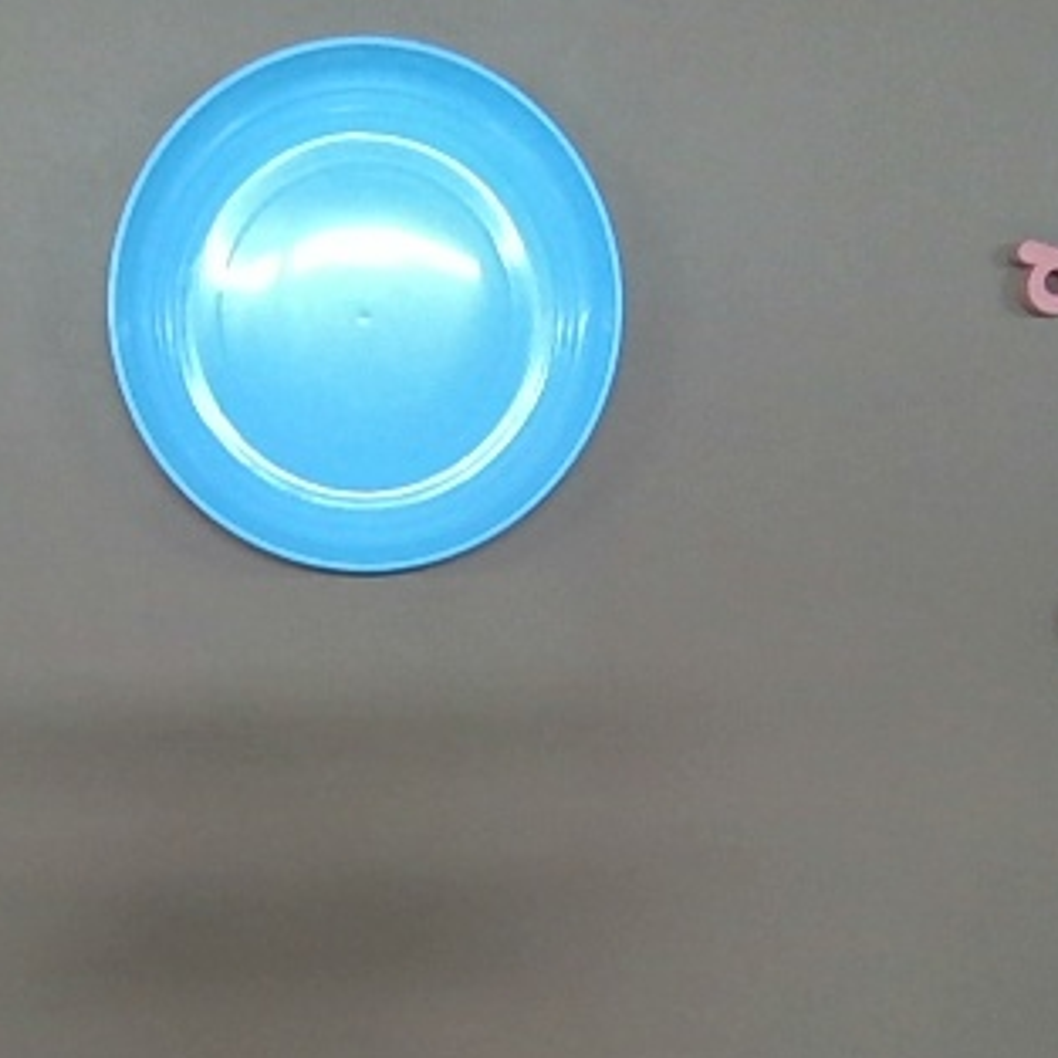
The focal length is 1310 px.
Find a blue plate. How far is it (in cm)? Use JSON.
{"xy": [366, 251], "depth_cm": 51.4}
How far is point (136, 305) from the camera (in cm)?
50.4
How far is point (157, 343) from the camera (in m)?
0.510
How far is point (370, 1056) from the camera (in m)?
0.592
